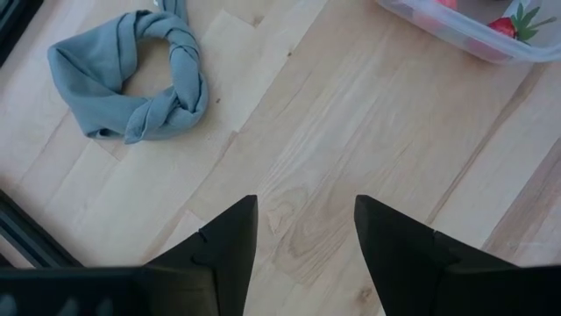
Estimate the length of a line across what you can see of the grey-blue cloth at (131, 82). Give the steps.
Physical size ~ 13.0 cm
Edges: (71, 108), (199, 54)
Size in the image = sqrt((199 - 71)**2 + (108 - 54)**2) = 139 px
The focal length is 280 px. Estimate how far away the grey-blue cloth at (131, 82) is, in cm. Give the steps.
Depth = focal length * physical size / size in the image = 280 * 13.0 / 139 = 26.2 cm
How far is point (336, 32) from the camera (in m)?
0.272
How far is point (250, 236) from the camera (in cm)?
9.0
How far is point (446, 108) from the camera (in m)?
0.249
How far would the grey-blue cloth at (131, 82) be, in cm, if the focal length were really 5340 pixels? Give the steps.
Depth = focal length * physical size / size in the image = 5340 * 13.0 / 139 = 499.4 cm
